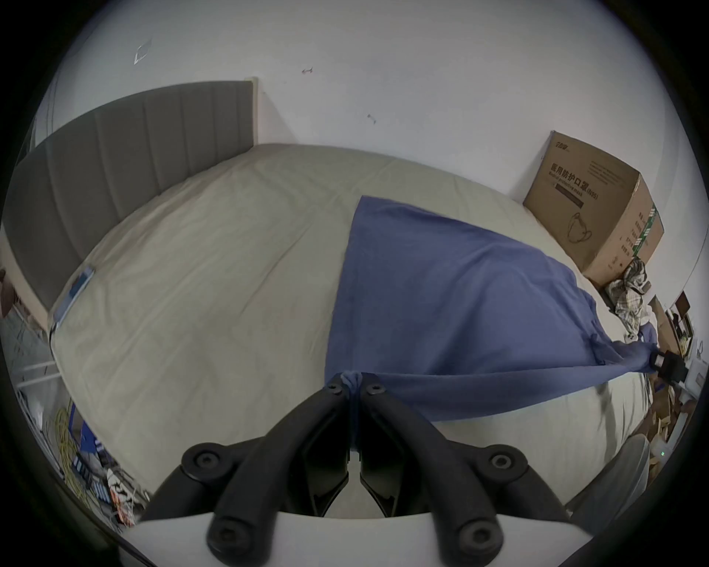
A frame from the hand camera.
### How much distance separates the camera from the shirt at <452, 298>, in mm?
258 mm

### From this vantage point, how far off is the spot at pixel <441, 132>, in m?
0.757 m

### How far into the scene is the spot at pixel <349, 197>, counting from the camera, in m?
0.445 m

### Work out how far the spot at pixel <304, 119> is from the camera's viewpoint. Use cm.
79.8 cm

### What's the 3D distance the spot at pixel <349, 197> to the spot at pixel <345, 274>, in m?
0.252 m

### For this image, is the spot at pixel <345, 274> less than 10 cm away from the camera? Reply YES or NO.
NO

